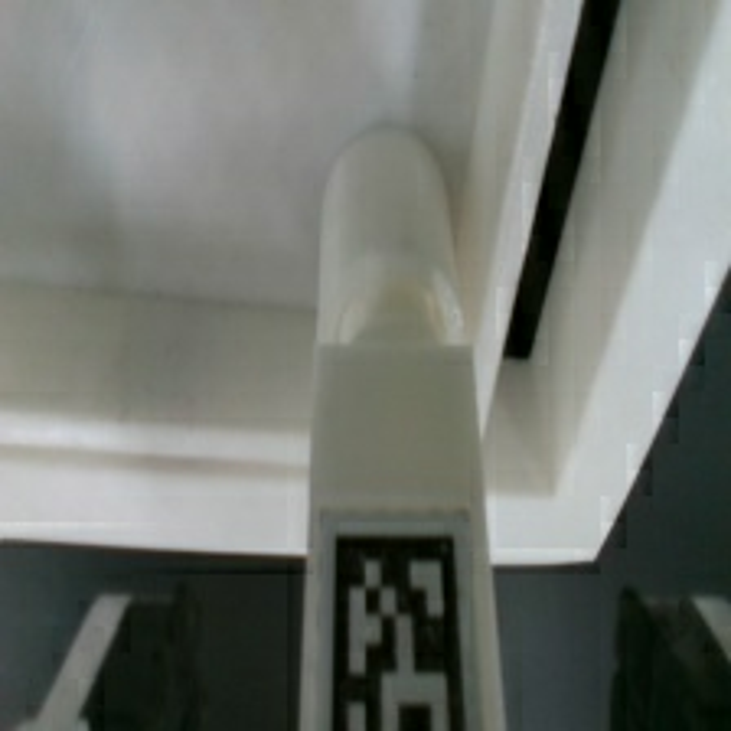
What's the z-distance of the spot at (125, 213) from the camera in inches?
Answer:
5.3 inches
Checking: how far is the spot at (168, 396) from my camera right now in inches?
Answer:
5.3 inches
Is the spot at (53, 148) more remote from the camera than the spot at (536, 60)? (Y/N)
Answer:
Y
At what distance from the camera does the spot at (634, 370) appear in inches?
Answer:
4.8 inches
